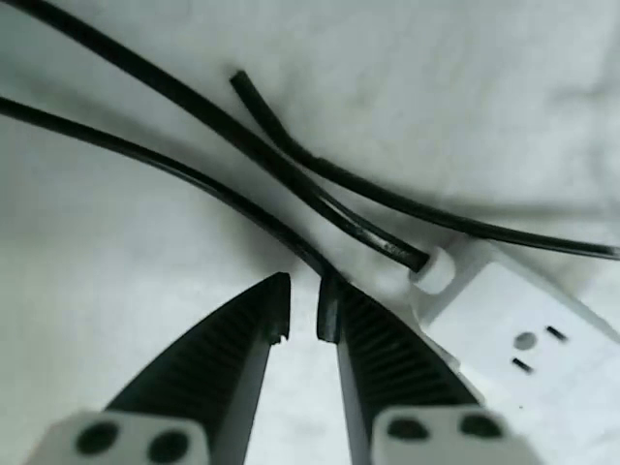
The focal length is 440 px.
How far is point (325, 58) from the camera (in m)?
0.097
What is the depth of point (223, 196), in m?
0.106
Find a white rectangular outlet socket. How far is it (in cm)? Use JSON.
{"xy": [496, 300], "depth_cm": 10.4}
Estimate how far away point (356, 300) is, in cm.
11.4
